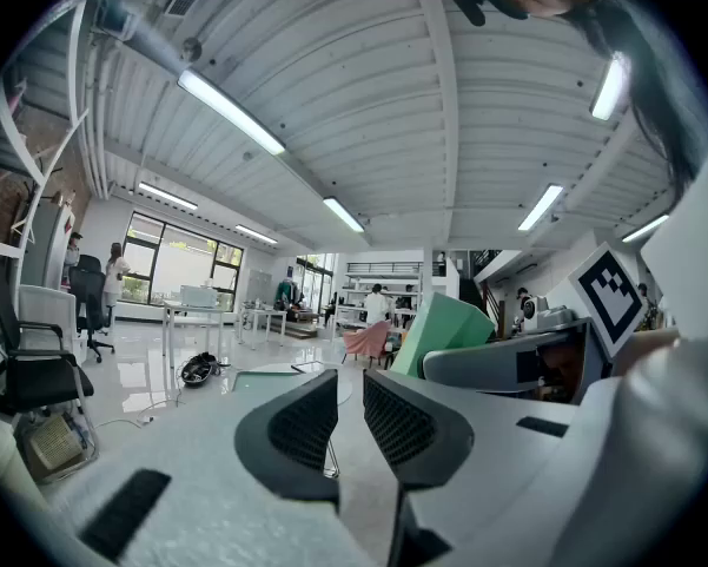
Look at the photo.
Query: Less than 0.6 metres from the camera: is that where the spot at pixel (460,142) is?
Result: no
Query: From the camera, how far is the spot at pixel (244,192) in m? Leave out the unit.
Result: 2.79
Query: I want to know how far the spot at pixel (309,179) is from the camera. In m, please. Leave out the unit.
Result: 2.30
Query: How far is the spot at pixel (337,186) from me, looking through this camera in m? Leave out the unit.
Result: 2.67
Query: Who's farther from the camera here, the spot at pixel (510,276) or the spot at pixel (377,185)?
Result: spot at pixel (510,276)
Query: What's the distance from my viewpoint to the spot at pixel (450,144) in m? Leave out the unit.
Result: 1.44
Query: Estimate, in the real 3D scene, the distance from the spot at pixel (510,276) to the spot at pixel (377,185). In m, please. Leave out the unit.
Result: 5.87
